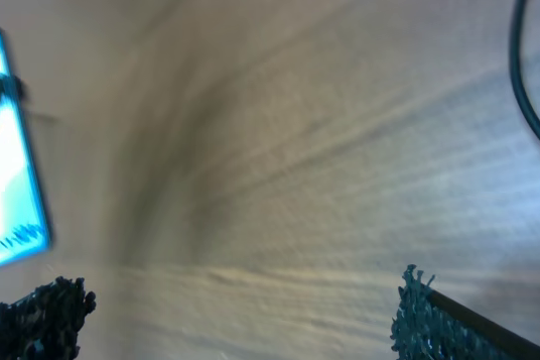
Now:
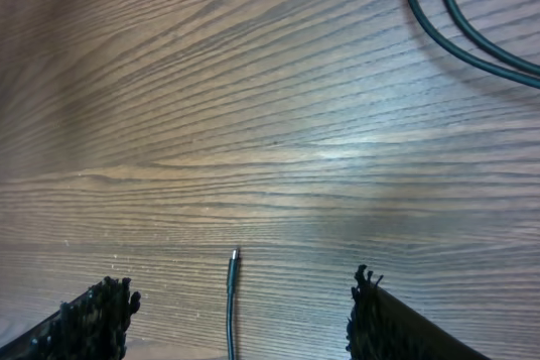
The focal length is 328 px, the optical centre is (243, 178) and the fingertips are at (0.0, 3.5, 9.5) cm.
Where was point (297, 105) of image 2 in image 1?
[400, 225]
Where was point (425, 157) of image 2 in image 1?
out of view
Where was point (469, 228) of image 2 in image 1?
out of view
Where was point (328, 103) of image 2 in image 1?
[438, 228]
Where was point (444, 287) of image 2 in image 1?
out of view
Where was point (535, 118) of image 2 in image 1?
out of view
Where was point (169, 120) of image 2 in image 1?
[275, 230]
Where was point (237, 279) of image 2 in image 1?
out of view
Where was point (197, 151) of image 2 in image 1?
[301, 265]
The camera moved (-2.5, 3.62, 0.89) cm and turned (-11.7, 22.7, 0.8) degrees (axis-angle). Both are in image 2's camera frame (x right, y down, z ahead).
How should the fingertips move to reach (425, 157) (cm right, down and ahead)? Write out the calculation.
In image 1: out of view, so can't triangulate
Estimated depth ~ 20.6 cm
Right of the camera = (x - centre x) * depth / focal length = (425 - 243) * 20.6 / 328 = 11.4 cm
Down from the camera = (y - centre y) * depth / focal length = (157 - 178) * 20.6 / 328 = -1.3 cm
Offset = (right, down, depth) - fingertips = (11.4, -1.3, 20.6) - (0.0, 3.5, 9.5) = (11.4, -4.8, 11.1) cm
Would closing now pinch that exact spot? no
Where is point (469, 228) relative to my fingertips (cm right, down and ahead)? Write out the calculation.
In image 1: out of view, so can't triangulate
Estimated depth ~ 20.0 cm
Right of the camera ~ 14.0 cm
Down from the camera ~ 3.1 cm
Offset = (right, down, depth) - fingertips = (14.0, 3.1, 20.0) - (0.0, 3.5, 9.5) = (14.0, -0.4, 10.5) cm
Would closing now pinch that exact spot? no
